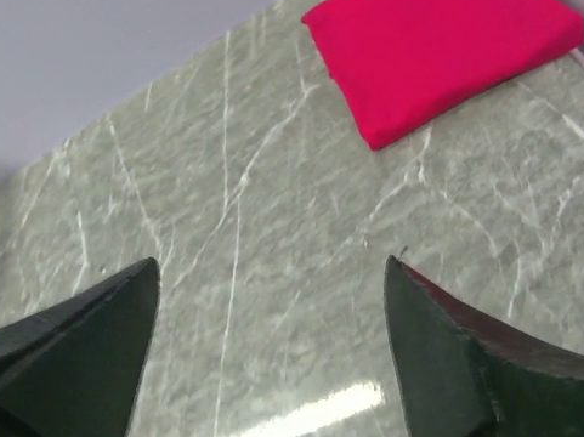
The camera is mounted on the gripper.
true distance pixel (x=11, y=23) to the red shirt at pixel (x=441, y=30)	0.555 meters
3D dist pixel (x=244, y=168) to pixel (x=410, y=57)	0.234 meters
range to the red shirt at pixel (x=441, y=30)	0.512 meters
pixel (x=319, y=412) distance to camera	0.441 meters
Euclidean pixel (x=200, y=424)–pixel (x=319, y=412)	0.133 meters
